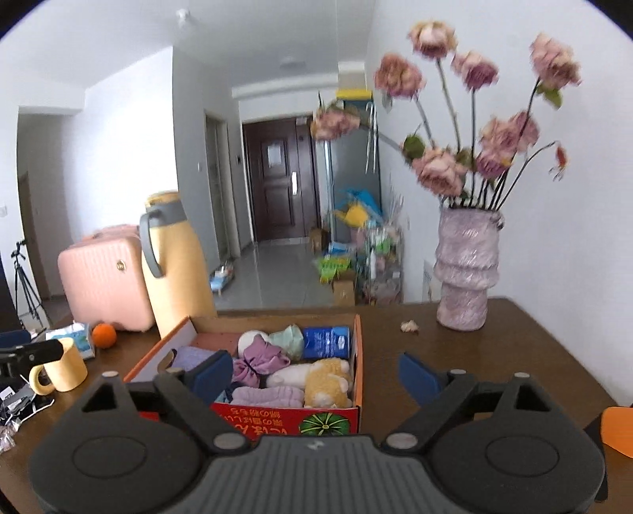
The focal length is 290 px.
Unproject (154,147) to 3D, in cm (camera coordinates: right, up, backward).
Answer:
(-161.8, 137.6, -235.8)

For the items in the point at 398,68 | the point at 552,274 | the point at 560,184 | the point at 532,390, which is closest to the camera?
the point at 532,390

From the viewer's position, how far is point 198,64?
2542 mm

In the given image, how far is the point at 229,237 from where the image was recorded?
407.0 cm

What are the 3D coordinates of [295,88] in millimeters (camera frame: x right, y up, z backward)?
(-334, 3040, -3797)

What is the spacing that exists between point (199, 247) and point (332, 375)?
1.219 feet

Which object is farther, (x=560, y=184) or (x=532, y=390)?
(x=560, y=184)

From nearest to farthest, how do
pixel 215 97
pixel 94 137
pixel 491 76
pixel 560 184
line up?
pixel 491 76, pixel 560 184, pixel 94 137, pixel 215 97

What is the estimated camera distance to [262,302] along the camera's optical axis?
8.868 ft

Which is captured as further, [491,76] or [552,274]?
[552,274]

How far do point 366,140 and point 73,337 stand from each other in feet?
9.638

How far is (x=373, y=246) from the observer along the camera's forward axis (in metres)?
2.038

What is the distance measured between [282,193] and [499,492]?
16.010 ft

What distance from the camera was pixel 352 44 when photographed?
7.847 ft

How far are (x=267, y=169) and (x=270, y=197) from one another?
1.517ft

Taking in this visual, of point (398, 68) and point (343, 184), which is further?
point (343, 184)

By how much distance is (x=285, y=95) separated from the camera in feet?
13.139

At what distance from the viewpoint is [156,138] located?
2326 millimetres

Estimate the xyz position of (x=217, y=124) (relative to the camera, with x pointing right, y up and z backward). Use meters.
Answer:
(-1.404, 2.265, -3.522)

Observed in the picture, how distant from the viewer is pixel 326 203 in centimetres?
456.5

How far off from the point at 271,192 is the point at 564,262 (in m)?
4.626

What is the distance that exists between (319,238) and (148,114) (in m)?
2.700

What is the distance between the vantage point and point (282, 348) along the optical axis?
463 millimetres
